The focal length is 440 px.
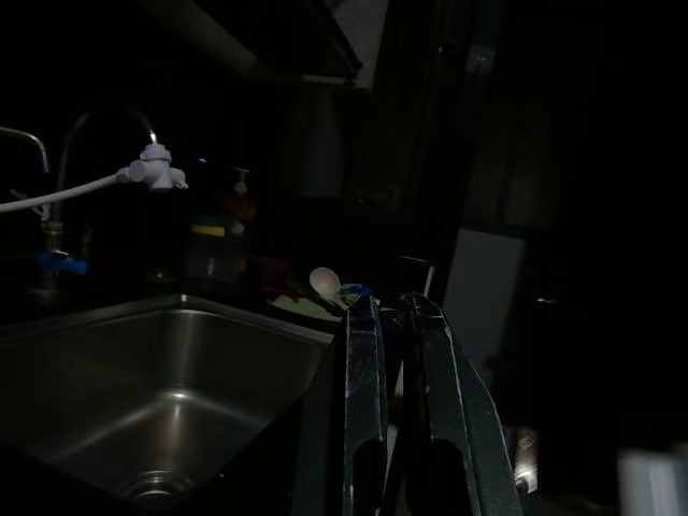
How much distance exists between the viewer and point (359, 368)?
74 millimetres

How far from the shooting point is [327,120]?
1.077 m

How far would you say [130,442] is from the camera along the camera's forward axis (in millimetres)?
696

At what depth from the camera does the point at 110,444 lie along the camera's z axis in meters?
0.676

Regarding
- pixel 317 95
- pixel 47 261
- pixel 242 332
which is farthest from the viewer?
pixel 317 95

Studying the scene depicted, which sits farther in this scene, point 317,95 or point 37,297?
point 317,95

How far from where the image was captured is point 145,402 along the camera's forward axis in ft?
2.517

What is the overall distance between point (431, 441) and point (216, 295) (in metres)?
0.894

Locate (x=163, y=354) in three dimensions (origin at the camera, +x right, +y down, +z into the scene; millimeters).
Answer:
(-329, 191, 794)

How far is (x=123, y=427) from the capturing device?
71.4cm

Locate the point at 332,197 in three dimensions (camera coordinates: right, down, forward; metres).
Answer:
(-0.029, -0.129, 1.079)

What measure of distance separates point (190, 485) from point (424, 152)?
2.642ft

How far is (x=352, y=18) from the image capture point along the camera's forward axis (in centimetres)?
92.6

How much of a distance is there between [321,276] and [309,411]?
3.110 feet

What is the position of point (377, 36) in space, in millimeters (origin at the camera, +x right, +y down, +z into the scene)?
(70, -447, 918)

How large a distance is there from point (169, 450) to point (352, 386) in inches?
29.80

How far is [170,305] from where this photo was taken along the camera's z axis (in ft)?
2.726

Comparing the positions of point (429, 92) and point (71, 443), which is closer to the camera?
point (71, 443)

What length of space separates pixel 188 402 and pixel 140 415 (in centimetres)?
8.8

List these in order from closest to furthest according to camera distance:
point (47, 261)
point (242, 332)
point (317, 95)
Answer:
point (47, 261) < point (242, 332) < point (317, 95)

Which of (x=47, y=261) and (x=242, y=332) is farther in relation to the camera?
(x=242, y=332)

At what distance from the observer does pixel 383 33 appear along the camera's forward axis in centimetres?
94.7

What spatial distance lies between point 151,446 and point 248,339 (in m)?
0.235
